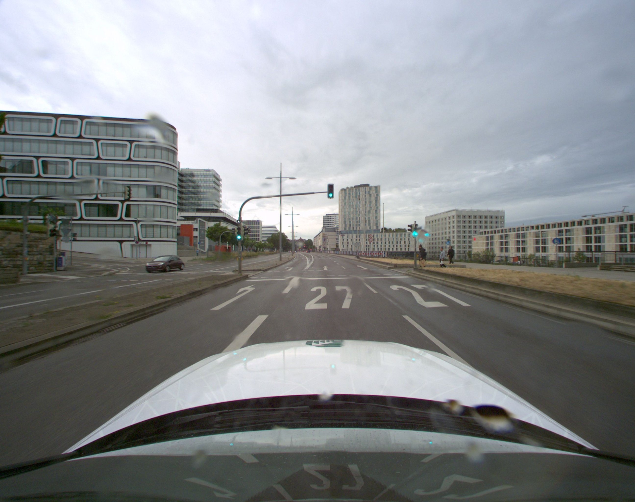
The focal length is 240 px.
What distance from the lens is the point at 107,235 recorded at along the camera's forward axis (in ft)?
137

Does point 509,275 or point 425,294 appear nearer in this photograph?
point 425,294

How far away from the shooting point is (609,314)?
4.49 m

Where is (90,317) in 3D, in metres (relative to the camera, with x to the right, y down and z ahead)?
(-4.91, 1.43, 5.05)

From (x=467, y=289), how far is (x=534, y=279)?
6.43 ft

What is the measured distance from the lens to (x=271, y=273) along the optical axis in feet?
56.5

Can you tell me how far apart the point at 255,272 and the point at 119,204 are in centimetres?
4045

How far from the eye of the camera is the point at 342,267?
70.5 ft

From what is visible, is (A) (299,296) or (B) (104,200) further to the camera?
(B) (104,200)

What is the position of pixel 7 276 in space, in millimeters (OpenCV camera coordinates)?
(-16801, 1408, 12681)

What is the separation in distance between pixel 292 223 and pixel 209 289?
62811 mm

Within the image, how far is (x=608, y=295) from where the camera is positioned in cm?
511

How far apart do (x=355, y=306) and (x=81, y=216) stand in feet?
181

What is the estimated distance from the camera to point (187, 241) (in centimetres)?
7332

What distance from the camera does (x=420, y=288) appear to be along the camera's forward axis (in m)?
9.05

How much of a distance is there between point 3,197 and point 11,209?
220 cm

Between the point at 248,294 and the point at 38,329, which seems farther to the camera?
the point at 248,294

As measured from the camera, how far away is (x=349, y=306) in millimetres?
6512

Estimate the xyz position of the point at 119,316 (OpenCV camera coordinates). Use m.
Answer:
(-4.56, 1.49, 5.36)

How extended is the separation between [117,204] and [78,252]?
10.2 metres

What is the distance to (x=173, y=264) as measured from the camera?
71.1 feet

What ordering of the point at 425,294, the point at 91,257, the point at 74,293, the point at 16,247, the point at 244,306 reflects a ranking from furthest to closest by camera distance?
the point at 91,257
the point at 16,247
the point at 74,293
the point at 425,294
the point at 244,306

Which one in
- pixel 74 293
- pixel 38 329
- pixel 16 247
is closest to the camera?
pixel 38 329
